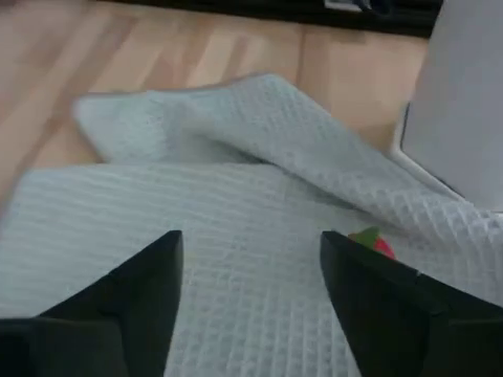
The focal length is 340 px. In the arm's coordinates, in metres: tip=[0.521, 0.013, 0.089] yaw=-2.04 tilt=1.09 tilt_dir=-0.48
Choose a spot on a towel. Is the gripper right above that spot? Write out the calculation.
Towel: at (236, 168)
Spot straight below the gripper: (245, 334)
Gap right in the image ≈ -0.004 m
Gap up in the image ≈ 0.102 m
Image right, in the arm's axes = (cos(yaw), sin(yaw)) = (cos(-2.04), sin(-2.04)) = (-0.452, -0.892)
Image up, in the arm's axes = (-sin(yaw), cos(yaw)) = (0.892, -0.452)
Move = gap right × image right + gap up × image up = -0.004 × (-0.452, -0.892) + 0.102 × (0.892, -0.452) = (0.093, -0.043) m
New position = tip + move = (0.521, 0.013) + (0.093, -0.043) = (0.614, -0.030) m
Distance to move = √(0.093² + (-0.043)²) = 0.102 m
Lined up (within 0.02 m)? 0.102 ≥ 0.02, so no
